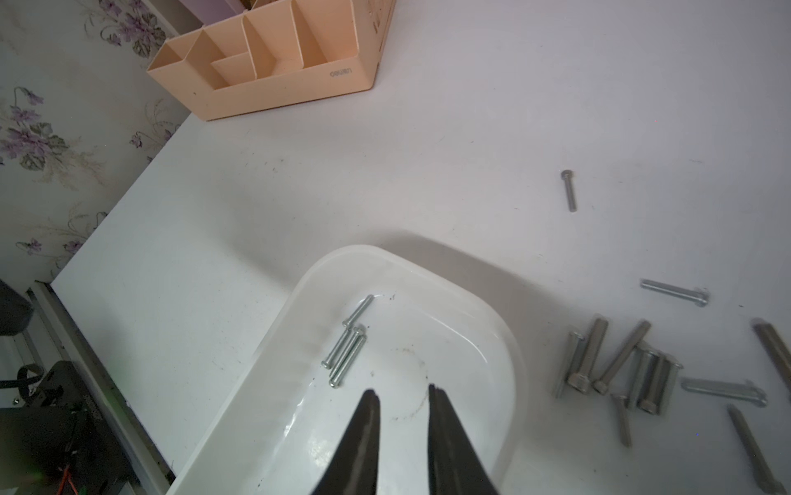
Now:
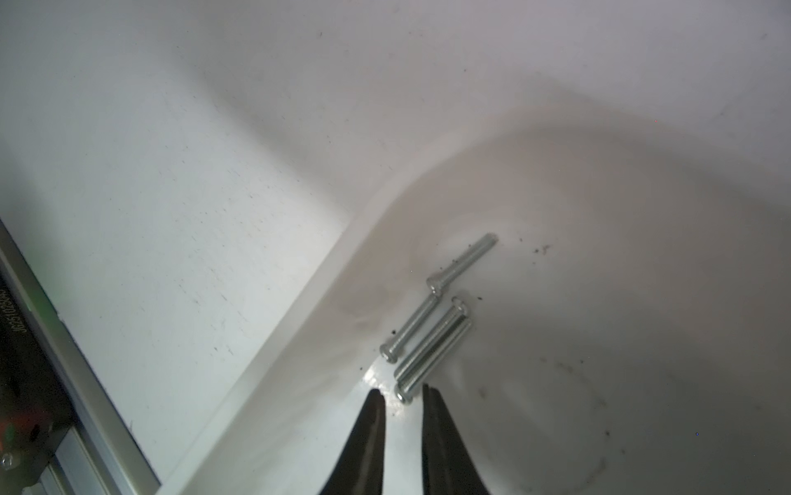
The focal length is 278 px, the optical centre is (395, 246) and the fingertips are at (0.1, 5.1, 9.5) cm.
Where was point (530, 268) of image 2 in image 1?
[388, 307]
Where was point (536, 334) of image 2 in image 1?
[393, 337]
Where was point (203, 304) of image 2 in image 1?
[226, 369]
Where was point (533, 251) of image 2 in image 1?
[389, 299]
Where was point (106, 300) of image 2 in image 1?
[163, 384]
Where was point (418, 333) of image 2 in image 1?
[340, 350]
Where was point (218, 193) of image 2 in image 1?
[238, 303]
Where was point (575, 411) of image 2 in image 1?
[412, 370]
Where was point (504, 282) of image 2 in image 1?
[377, 316]
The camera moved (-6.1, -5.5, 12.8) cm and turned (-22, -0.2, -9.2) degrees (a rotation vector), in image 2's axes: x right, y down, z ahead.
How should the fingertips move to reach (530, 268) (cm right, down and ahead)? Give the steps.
Same point in image 1: (388, 307)
Lens distortion: small
Without the rotation = (388, 307) rotated by (22, 0.2, 9.2) degrees = (388, 197)
Shift in x = 388 - 530 = -142 px
Pixels from centre = 388 - 395 = -7 px
Depth = (focal length * move right - pixels from centre * move ahead) / shift = (278 * (-6.1) - (-7) * 12.8) / (-142) = (-1695.8 - (-89.6)) / (-142) = -1606.2 / (-142) = 11.3 cm
Right of the camera = (x - centre x) * depth / focal length = (530 - 395) * 11.3 / 278 = 5.5 cm
Down from the camera = (y - centre y) * depth / focal length = (268 - 246) * 11.3 / 278 = 0.9 cm
From the fingertips = (right, down, depth) - fingertips = (5.5, 0.9, 11.3) - (0.1, 5.1, 9.5) = (5.4, -4.2, 1.8) cm
If I closed now, would that point be between the fingertips? no
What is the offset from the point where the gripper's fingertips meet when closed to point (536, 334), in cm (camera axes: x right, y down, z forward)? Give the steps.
Same point in image 1: (393, 337)
Lens distortion: small
Without the rotation = (393, 337) rotated by (22, 0.2, 9.2) degrees = (389, 226)
Shift in x = 389 - 536 = -147 px
Pixels from centre = 389 - 395 = -6 px
Depth = (focal length * move right - pixels from centre * move ahead) / shift = (278 * (-6.1) - (-6) * 12.8) / (-147) = (-1695.8 - (-76.8)) / (-147) = -1619 / (-147) = 11.0 cm
Right of the camera ~ 5.6 cm
Down from the camera ~ 3.2 cm
From the fingertips = (right, down, depth) - fingertips = (5.6, 3.2, 11.0) - (0.1, 5.1, 9.5) = (5.5, -1.9, 1.5) cm
If I closed now, would that point be between the fingertips? no
